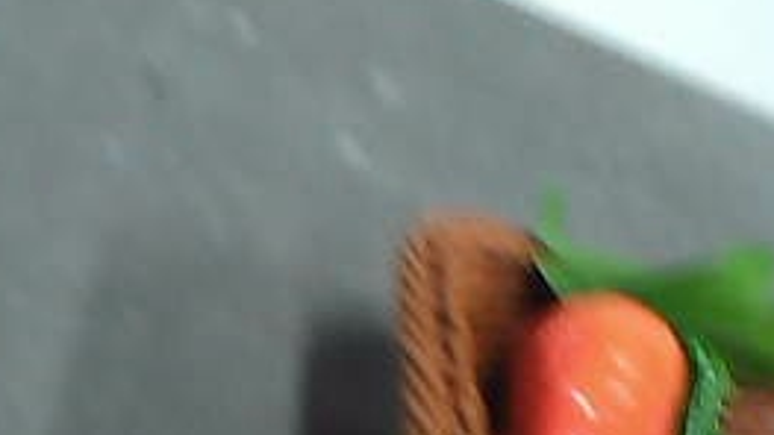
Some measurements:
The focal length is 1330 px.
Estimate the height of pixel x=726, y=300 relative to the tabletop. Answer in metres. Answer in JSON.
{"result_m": 0.080}
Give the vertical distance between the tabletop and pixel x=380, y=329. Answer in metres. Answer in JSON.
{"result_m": 0.000}
